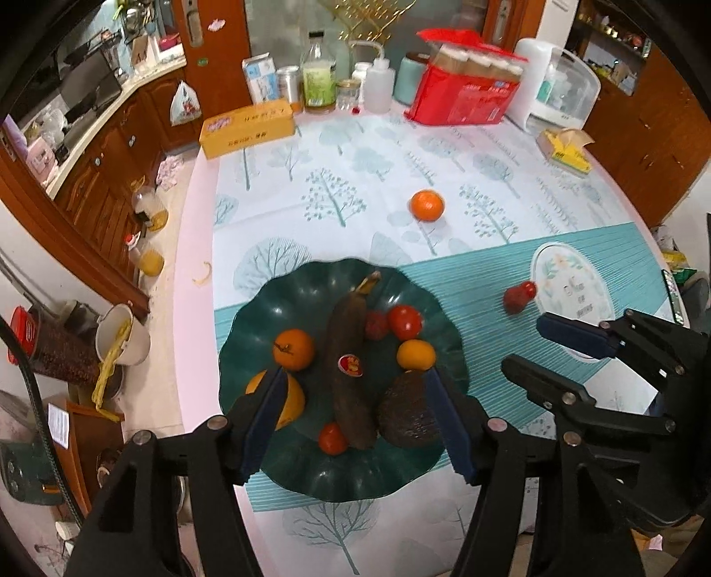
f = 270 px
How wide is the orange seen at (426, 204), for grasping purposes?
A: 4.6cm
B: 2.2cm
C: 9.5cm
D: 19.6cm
A
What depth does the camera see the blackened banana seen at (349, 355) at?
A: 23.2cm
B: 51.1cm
A
